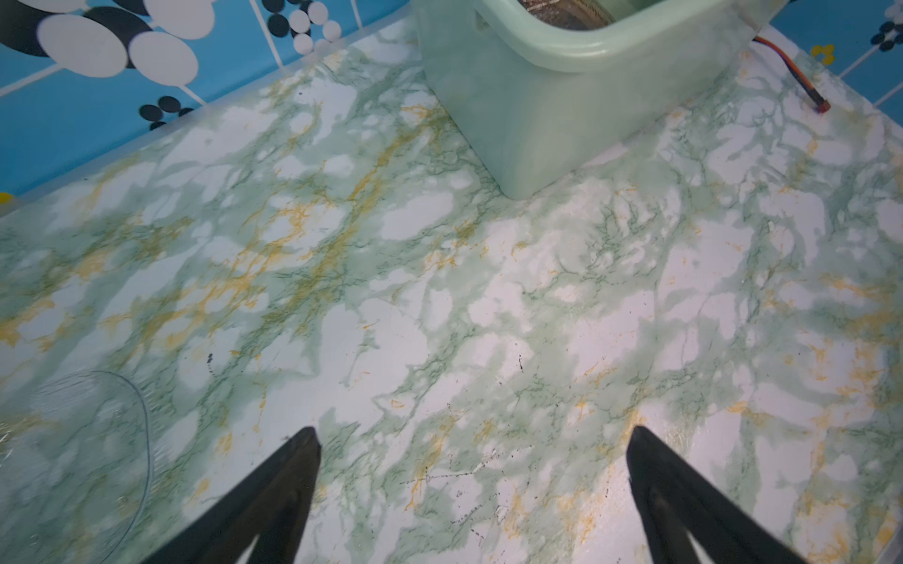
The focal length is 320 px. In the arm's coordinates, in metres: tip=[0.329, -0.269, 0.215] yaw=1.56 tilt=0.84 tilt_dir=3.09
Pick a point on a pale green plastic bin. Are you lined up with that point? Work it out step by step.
Pale green plastic bin: at (537, 97)
Where the gripper would land, going straight down: (458, 411)
Error right in the image ≈ 0.049 m
Error up in the image ≈ 0.182 m
Image right, in the arm's axes = (cos(yaw), sin(yaw)) = (cos(1.56), sin(1.56)) = (0.011, 1.000)
Image up, in the arm's axes = (-sin(yaw), cos(yaw)) = (-1.000, 0.011)
Move = error right * image right + error up * image up = 0.049 * (0.011, 1.000) + 0.182 * (-1.000, 0.011) = (-0.181, 0.051) m
Target = tip + move = (0.329, -0.269) + (-0.181, 0.051) = (0.148, -0.218) m
Distance to move = sqrt((-0.181)^2 + 0.051^2) = 0.188 m
Lined up (within 0.02 m)? 0.188 >= 0.02, so no
